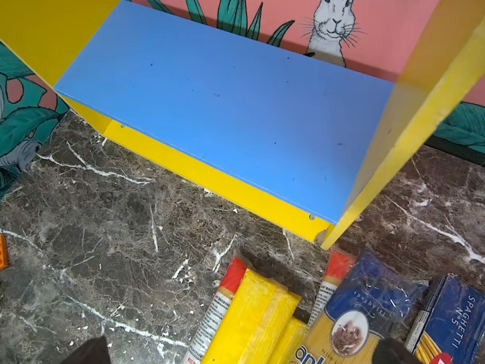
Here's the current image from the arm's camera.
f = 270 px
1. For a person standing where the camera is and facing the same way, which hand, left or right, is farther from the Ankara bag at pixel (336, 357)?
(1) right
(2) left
(2)
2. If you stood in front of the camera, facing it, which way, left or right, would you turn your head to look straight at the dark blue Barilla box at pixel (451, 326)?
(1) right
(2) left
(2)
